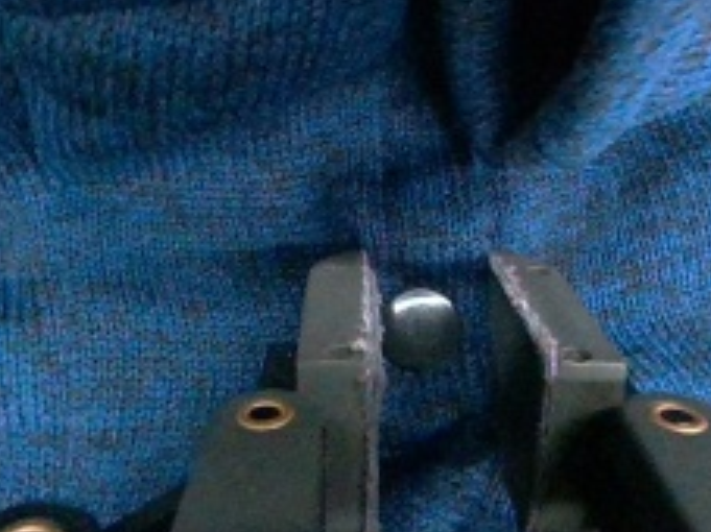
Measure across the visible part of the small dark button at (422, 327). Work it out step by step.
Real span: about 1.2 cm
Opposite edges: (422, 289), (422, 367)
Apparent span = 367 - 289 = 78 px
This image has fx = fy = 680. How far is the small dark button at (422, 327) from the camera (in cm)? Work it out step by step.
Distance = focal length * real span / apparent span = 680 * 1.2 / 78 = 10.5 cm
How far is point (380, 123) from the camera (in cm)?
12.4
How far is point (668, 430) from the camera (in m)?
0.069
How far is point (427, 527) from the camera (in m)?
0.099
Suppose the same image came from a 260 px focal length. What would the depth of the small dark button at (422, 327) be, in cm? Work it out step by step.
Distance = focal length * real span / apparent span = 260 * 1.2 / 78 = 4.0 cm
